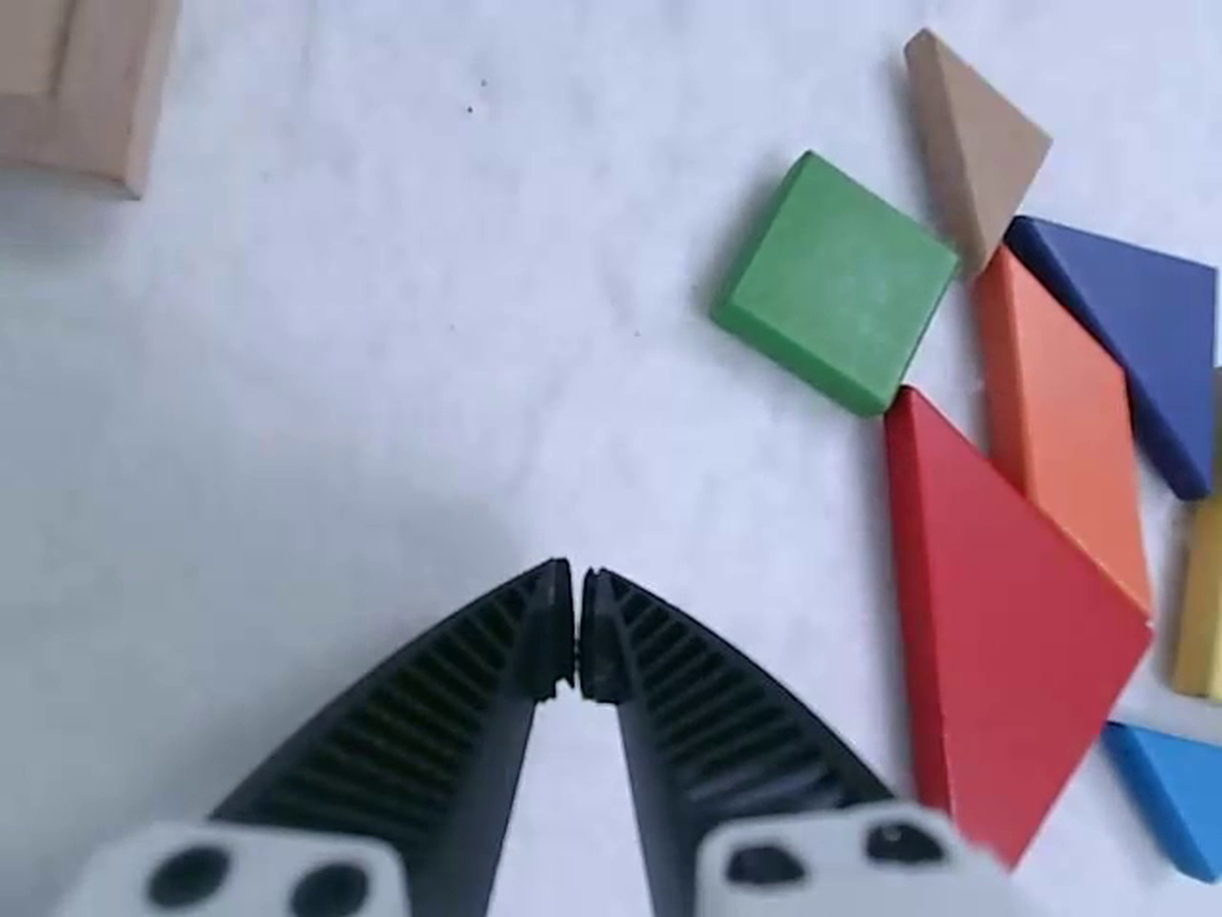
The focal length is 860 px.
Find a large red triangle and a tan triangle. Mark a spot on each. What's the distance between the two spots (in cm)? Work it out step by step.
Large red triangle: pixel (1003, 612), depth ≈ 15.3 cm
Tan triangle: pixel (969, 138), depth ≈ 16.2 cm
Difference across the image ≈ 8.7 cm
Depth difference = 16.2 − 15.3 = 0.9 cm
Distance = √(difference across the image² + depth difference²) = √(8.7² + 0.9²) = 8.7 cm
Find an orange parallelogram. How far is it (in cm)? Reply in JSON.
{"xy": [1062, 432], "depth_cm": 16.2}
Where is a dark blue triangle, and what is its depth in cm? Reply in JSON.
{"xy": [1131, 314], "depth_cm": 17.1}
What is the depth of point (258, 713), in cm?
12.7
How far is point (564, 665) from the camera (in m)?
0.121
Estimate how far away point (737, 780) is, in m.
0.084
